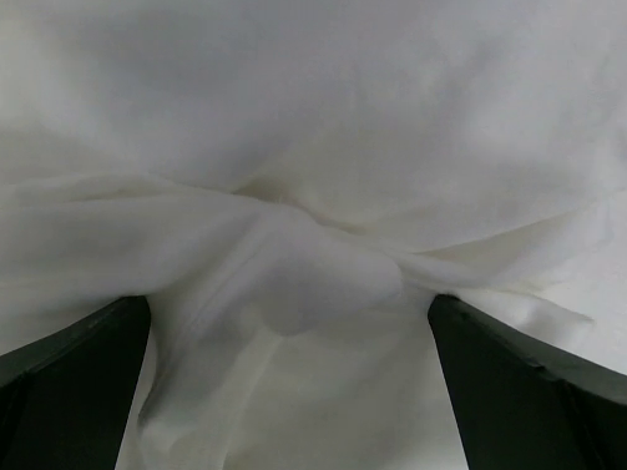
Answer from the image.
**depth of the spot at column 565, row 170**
around 5.7 inches

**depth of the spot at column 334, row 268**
around 5.6 inches

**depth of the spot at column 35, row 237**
around 5.2 inches

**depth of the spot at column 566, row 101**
around 5.5 inches

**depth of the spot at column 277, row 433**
around 6.4 inches

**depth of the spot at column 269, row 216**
around 5.6 inches

